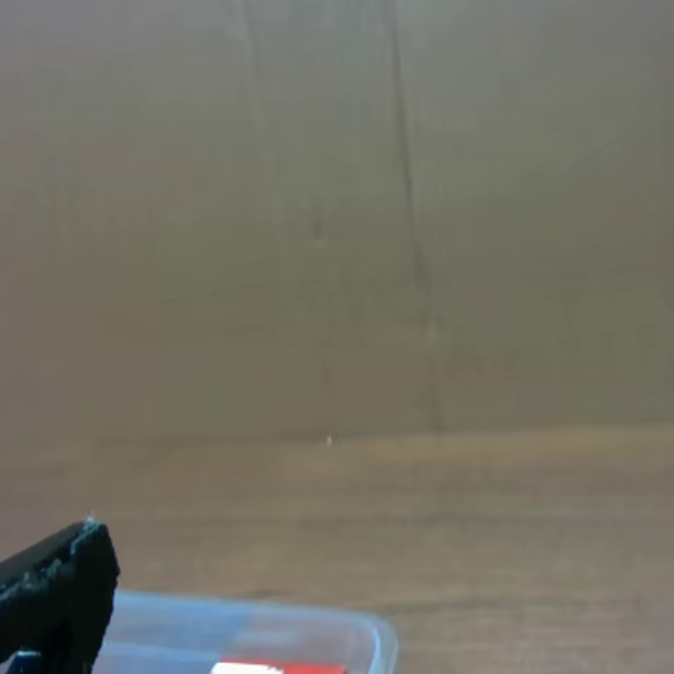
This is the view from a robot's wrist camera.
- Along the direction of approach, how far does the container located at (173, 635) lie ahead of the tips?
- 6.0 inches.
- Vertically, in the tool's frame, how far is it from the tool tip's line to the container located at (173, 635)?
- Down by 8.2 inches.
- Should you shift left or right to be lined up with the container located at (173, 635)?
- Left.
